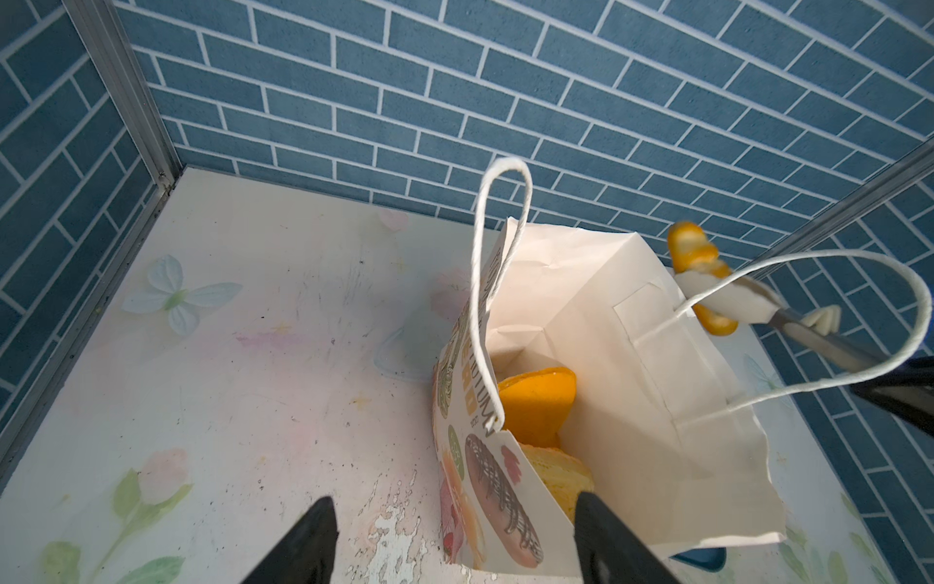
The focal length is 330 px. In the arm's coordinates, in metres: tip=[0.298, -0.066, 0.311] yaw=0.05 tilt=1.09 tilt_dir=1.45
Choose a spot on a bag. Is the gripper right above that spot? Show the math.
Bag: at (575, 297)
Spot straight below the gripper: (361, 545)
Offset right in the picture ≈ 0.150 m
Offset up in the picture ≈ 0.174 m
Picture right, in the arm's axes = (cos(yaw), sin(yaw)) = (cos(0.05), sin(0.05)) = (0.999, 0.050)
Picture up, in the arm's axes = (-sin(yaw), cos(yaw)) = (-0.050, 0.999)
Move = offset right × picture right + offset up × picture up = 0.150 × (0.999, 0.050) + 0.174 × (-0.050, 0.999) = (0.141, 0.181) m
New position = tip + move = (0.298, -0.066) + (0.141, 0.181) = (0.439, 0.115) m
Length of the move = √(0.141² + 0.181²) = 0.229 m
Lined up (within 0.02 m)? 0.229 ≥ 0.02, so no
